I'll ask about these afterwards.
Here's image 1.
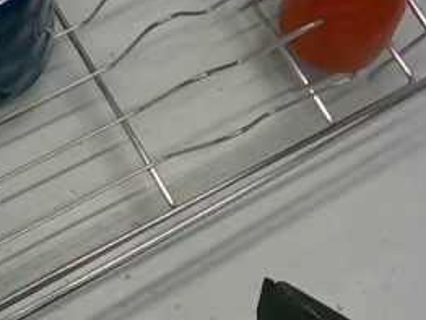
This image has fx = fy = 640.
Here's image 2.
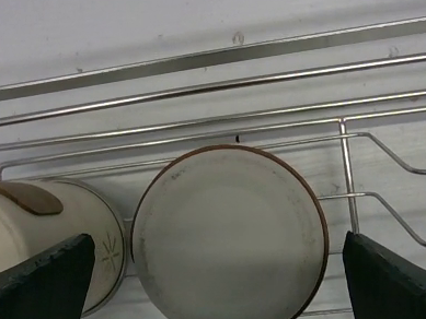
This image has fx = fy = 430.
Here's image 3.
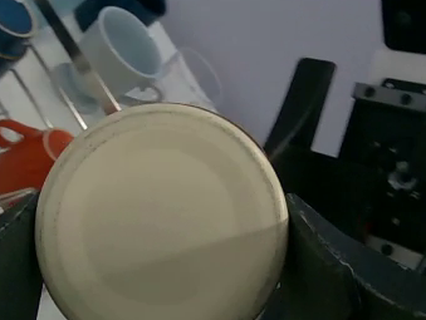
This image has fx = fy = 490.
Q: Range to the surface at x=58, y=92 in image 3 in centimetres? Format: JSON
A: {"estimate_cm": 51.6}
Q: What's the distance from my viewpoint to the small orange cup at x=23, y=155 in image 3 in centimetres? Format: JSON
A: {"estimate_cm": 35.9}
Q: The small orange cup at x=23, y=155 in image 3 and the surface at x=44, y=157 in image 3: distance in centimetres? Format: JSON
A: {"estimate_cm": 1.9}
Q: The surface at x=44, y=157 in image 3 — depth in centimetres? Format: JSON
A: {"estimate_cm": 35.4}
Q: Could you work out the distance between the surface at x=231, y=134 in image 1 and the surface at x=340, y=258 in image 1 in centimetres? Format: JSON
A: {"estimate_cm": 9.6}
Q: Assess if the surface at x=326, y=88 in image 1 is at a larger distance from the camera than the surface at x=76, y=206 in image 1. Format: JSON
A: {"estimate": true}
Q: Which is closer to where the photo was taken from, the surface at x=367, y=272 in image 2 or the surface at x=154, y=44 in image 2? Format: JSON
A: {"estimate": "surface at x=367, y=272 in image 2"}
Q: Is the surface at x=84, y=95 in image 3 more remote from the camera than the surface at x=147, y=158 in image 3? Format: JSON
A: {"estimate": true}
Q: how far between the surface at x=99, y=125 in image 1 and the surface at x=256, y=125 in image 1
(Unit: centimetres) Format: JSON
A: {"estimate_cm": 9.4}
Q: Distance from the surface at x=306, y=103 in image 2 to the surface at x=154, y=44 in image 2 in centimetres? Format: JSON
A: {"estimate_cm": 9.7}
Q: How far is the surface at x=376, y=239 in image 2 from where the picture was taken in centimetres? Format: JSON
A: {"estimate_cm": 23.9}
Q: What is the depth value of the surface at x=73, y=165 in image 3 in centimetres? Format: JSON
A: {"estimate_cm": 12.4}
